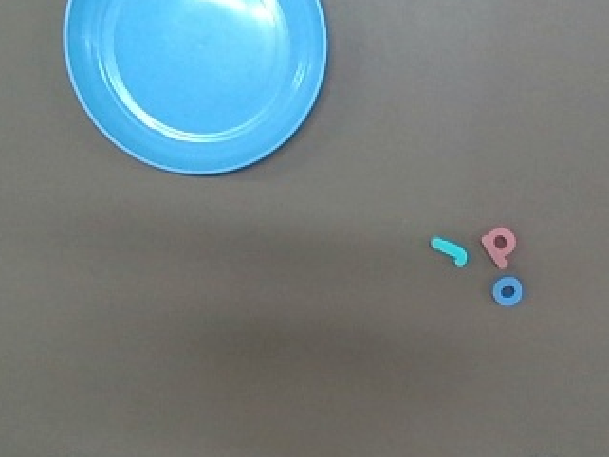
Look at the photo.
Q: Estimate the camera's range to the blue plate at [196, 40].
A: 57.9 cm.
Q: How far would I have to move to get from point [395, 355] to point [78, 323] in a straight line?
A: 26.8 cm.
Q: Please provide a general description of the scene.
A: The photo looks down on a plain grey-brown surface. A round blue plate is partly in view toward the upper left, cut off by the top edge. A small group of three letter-shaped pieces, coloured teal, pink and blue, lies toward the right.
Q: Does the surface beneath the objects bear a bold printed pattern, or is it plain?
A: The surface is plain, with no bold printed pattern.
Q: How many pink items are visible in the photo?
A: There is one pink item visible.
